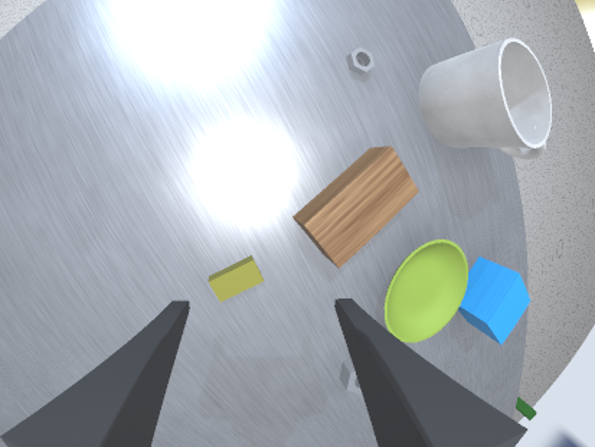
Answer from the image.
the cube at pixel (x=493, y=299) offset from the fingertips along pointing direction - 0.08 metres.
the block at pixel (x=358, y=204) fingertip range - 0.11 metres.
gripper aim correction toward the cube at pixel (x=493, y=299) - 0.23 metres to the right; 0.06 metres down.
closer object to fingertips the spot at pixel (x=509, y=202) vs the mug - The mug.
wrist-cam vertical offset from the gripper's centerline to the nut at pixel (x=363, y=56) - 0.14 metres up.
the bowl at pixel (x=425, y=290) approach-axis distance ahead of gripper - 0.12 metres.
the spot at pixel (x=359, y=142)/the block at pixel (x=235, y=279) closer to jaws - The block at pixel (x=235, y=279).
